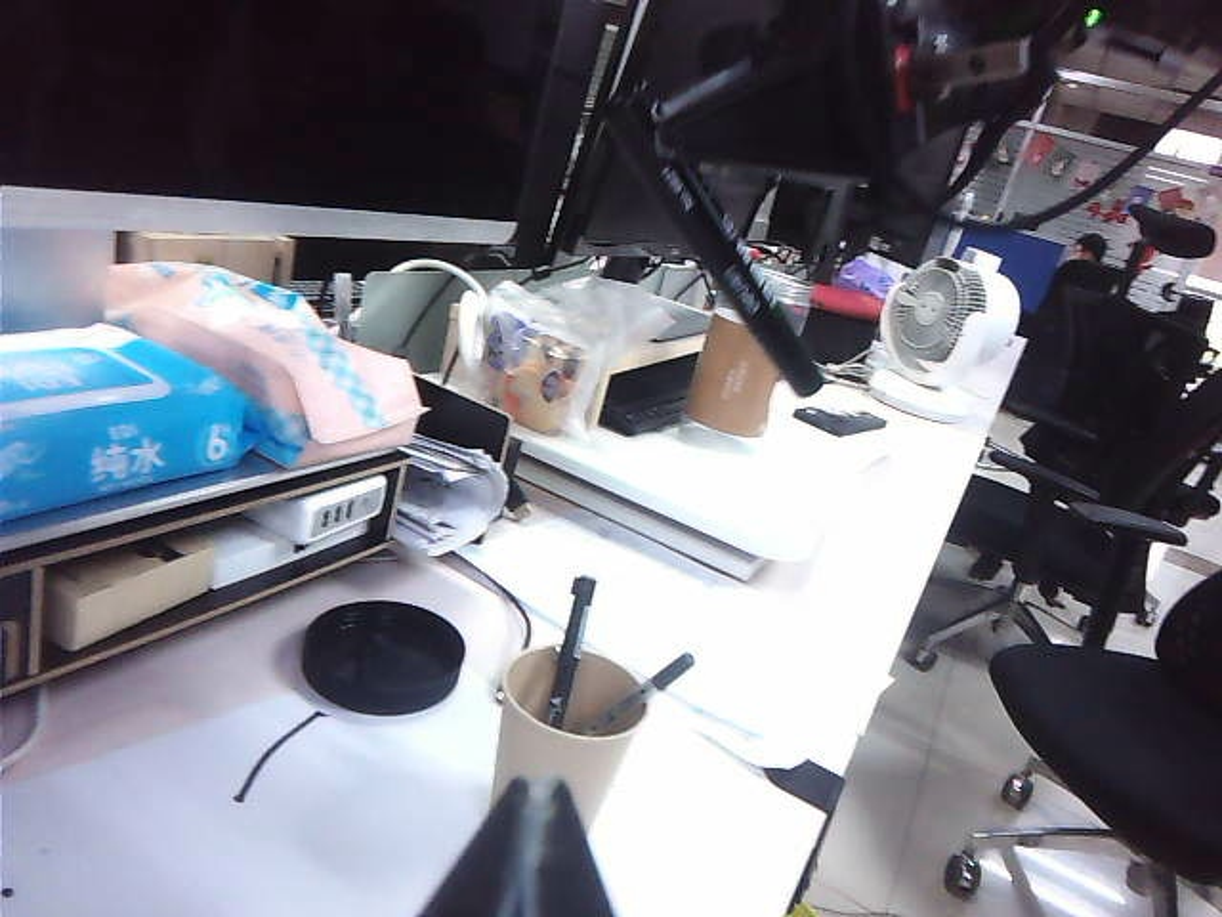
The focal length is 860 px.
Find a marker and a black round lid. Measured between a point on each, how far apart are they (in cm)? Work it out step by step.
Marker: pixel (613, 715), depth: about 44.5 cm
Black round lid: pixel (375, 658), depth: about 55.3 cm
Difference across the image: about 15.4 cm
Depth difference = 55.3 - 44.5 = 10.8 cm
Straight-line distance = sqrt(difference across the image^2 + depth difference^2) = sqrt(15.4^2 + 10.8^2) = 18.8 cm
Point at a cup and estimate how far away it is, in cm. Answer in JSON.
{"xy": [531, 749], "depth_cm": 40.5}
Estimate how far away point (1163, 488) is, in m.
2.216
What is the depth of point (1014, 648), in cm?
157.1
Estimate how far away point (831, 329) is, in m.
1.865
